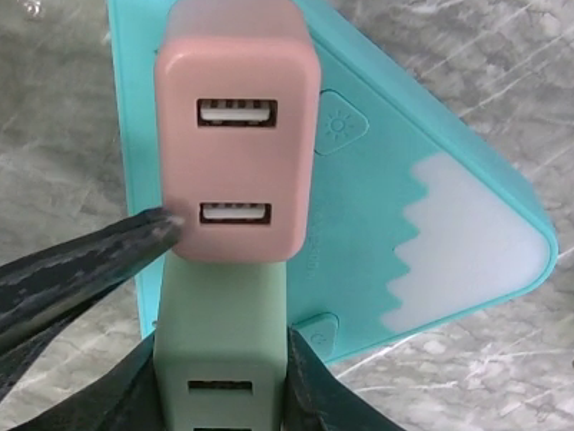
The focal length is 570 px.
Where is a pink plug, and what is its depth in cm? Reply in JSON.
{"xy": [236, 66], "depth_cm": 8.4}
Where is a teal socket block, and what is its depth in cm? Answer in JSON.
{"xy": [221, 360], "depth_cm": 10.8}
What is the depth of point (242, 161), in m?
0.092
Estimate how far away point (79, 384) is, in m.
0.233
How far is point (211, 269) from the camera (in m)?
0.117
